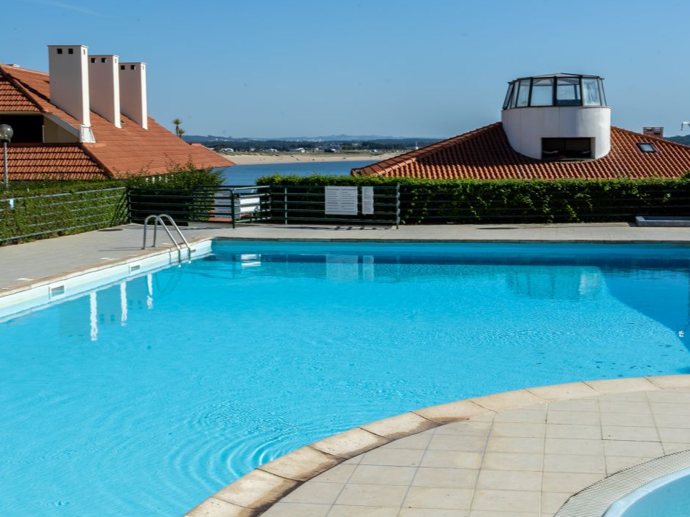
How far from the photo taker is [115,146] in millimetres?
31418

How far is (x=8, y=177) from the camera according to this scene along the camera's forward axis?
90.6 ft

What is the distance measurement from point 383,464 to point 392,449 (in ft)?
1.00

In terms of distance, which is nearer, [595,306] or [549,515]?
[549,515]

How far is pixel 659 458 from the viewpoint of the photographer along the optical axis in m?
5.63

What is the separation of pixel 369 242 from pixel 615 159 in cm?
1336

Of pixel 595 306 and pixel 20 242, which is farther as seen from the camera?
pixel 20 242

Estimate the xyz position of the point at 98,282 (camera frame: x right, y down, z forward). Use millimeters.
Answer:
(-4253, 422, 15292)

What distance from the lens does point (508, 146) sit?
1214 inches

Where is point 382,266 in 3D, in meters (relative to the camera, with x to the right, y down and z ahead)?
(0.76, 0.17, 17.72)

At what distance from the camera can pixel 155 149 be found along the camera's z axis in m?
34.8

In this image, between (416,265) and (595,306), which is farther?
(416,265)

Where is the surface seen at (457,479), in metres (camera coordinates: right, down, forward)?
(0.70, 1.37, 5.37)

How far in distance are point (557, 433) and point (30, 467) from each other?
4.22 meters

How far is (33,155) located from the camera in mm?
29212

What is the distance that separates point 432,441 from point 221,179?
19.5 m

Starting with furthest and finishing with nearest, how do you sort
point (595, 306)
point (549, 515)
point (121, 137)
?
point (121, 137), point (595, 306), point (549, 515)

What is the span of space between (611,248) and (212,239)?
29.1ft

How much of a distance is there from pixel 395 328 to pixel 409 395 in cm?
311

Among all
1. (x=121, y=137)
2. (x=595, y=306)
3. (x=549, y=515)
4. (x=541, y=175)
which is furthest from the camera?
(x=121, y=137)

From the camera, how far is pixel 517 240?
18.9 m

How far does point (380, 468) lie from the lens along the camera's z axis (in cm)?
561

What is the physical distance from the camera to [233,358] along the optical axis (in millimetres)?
10671
